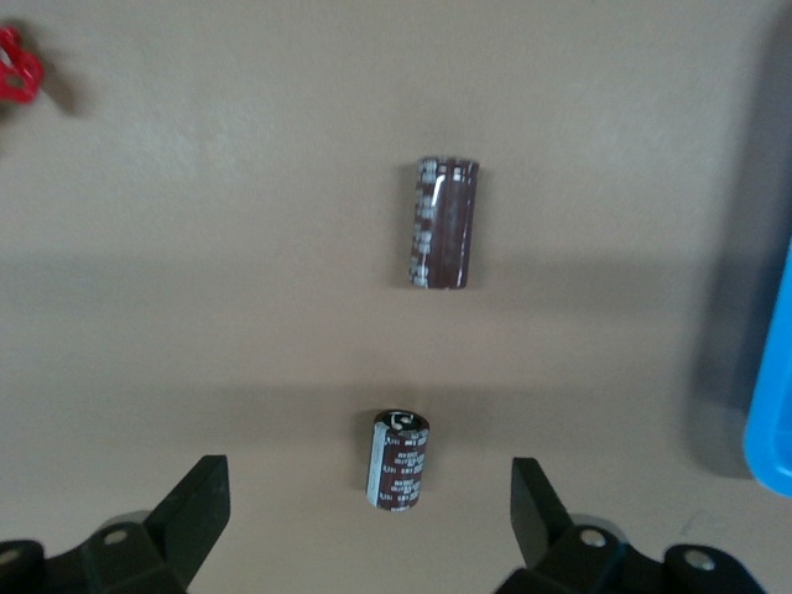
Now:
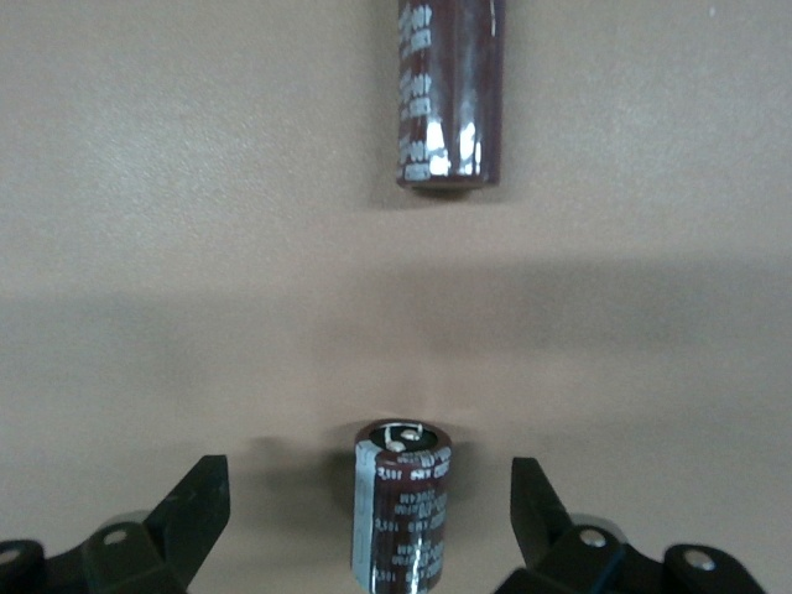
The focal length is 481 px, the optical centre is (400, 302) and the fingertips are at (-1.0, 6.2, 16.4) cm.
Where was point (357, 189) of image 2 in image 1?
[384, 275]
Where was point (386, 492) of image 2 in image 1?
[390, 451]
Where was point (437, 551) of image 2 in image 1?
[416, 485]
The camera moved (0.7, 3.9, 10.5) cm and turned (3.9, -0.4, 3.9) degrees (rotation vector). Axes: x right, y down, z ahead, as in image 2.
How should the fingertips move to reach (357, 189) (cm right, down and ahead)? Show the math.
Same point in image 1: (384, 275)
Lens distortion: small
Without the rotation = (384, 275) rotated by (-3.9, 0.4, -3.9) degrees = (387, 309)
Parallax in y = 309 − 189 = 120 px
Pixels from centre = 309 − 302 = 7 px
Depth = (focal length × move down − pixels from centre × move ahead) / parallax = (481 × 3.9 − 7 × 10.5) / 120 = (1875.9 − 73.5) / 120 = 1802.4 / 120 = 15.0 cm
Right of the camera = (x − centre x) × depth / focal length = (357 − 400) × 15.0 / 481 = -1.3 cm
Down from the camera = (y − centre y) × depth / focal length = (189 − 302) × 15.0 / 481 = -3.5 cm
Offset = (right, down, depth) − fingertips = (-1.3, -3.5, 15.0) − (-1.0, 6.2, 16.4) = (-0.3, -9.7, -1.4) cm
Between the fingers? no
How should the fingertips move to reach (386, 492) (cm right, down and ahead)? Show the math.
Same point in image 1: (390, 451)
Lens distortion: small, but the shift is too small to rely on once the turn is undone
Depth ≈ 13.6 cm
Right of the camera = (x − centre x) × depth / focal length = (386 − 400) × 13.6 / 481 = -0.4 cm
Down from the camera = (y − centre y) × depth / focal length = (492 − 302) × 13.6 / 481 = 5.4 cm
Offset = (right, down, depth) − fingertips = (-0.4, 5.4, 13.6) − (-1.0, 6.2, 16.4) = (0.6, -0.8, -2.8) cm
Between the fingers? maybe
